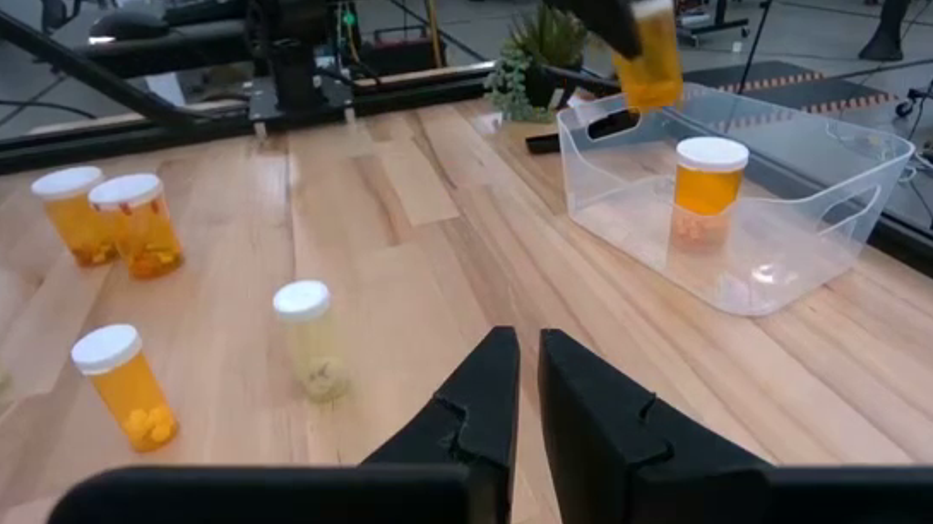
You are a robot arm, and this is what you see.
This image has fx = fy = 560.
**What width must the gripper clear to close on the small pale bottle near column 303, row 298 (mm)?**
Roughly 24 mm.

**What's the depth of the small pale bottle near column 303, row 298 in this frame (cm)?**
Roughly 27.5 cm.

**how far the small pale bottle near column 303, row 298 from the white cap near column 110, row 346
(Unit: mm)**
Roughly 87 mm.

